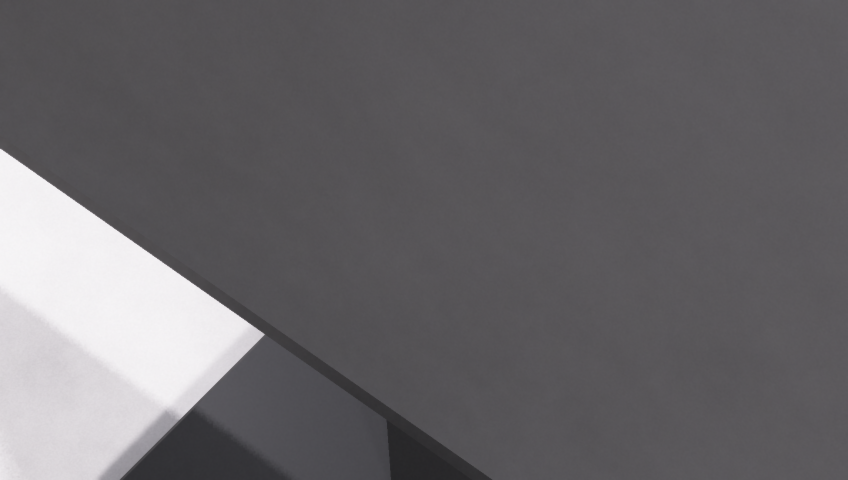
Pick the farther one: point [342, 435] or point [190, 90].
It would be point [342, 435].
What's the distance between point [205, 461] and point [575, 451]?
approx 207 millimetres
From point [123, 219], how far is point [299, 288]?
I'd say 93 millimetres.
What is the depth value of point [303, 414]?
Looks like 1037 millimetres.
